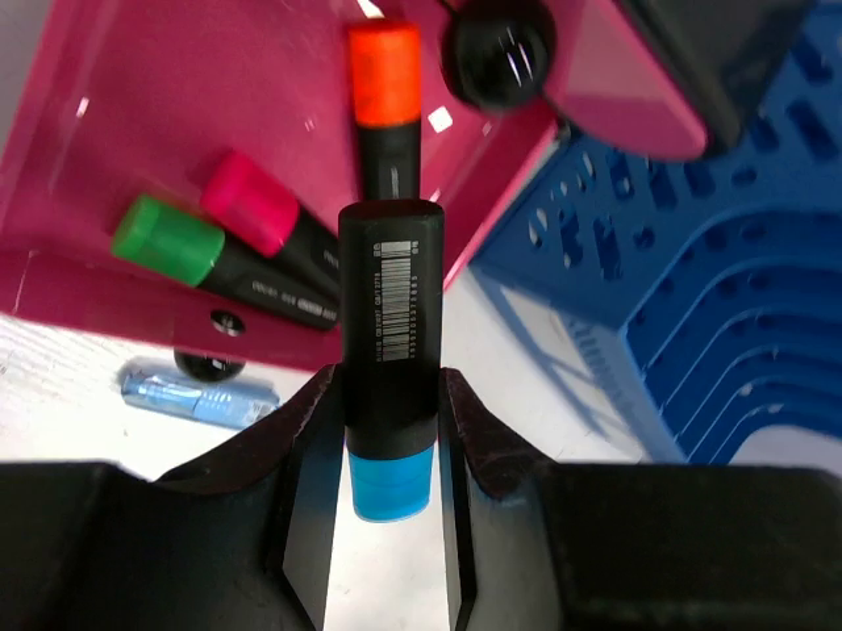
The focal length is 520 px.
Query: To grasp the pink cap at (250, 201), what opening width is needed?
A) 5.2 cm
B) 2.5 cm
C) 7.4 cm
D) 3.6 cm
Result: D) 3.6 cm
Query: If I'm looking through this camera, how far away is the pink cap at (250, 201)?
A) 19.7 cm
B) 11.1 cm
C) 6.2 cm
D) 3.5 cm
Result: A) 19.7 cm
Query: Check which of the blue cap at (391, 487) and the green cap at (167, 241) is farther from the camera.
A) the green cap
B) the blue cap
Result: A) the green cap
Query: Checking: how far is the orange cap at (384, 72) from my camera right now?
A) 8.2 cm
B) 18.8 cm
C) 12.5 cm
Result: B) 18.8 cm
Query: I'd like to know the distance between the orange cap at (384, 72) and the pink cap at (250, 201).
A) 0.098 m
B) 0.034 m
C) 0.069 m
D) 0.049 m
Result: C) 0.069 m
